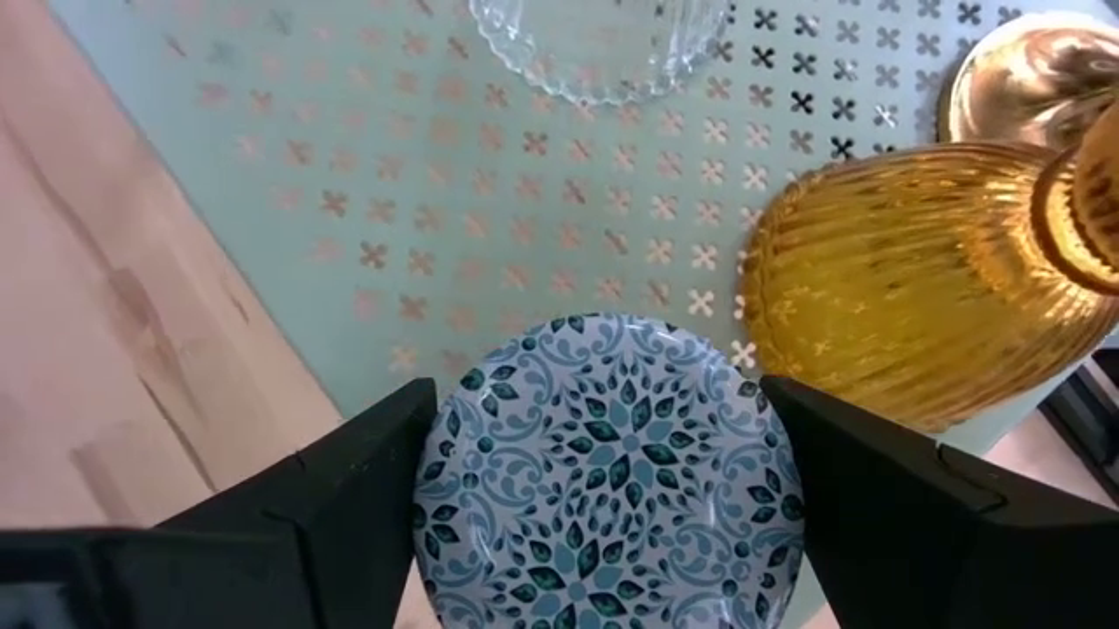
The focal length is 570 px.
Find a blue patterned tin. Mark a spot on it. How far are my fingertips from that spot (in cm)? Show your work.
Where the fingertips would meet: at (614, 409), depth ~ 10.9 cm
Blue patterned tin: at (604, 462), depth ~ 8.8 cm
Forward = object depth - fingertip depth = 8.8 - 10.9 = -2.1 cm
Right of the fingertips ~ -0.4 cm
Down from the fingertips ~ 0.5 cm
Straight-line distance = sqrt(forward**2 + right**2 + down**2) = sqrt((-2.1)**2 + (-0.4)**2 + 0.5**2) = 2.2 cm
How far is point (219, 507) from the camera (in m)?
0.06
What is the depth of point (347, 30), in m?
0.14
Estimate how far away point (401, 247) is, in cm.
13.4
